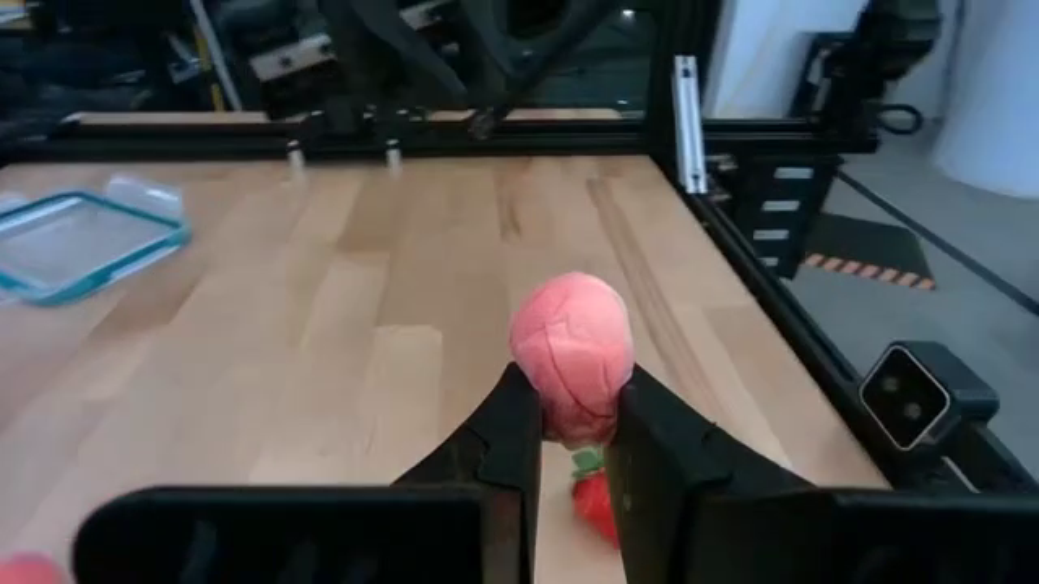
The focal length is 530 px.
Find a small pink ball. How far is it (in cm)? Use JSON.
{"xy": [572, 330], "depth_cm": 9.5}
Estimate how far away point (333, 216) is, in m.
0.489
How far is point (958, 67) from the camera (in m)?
2.877
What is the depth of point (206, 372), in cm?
32.3
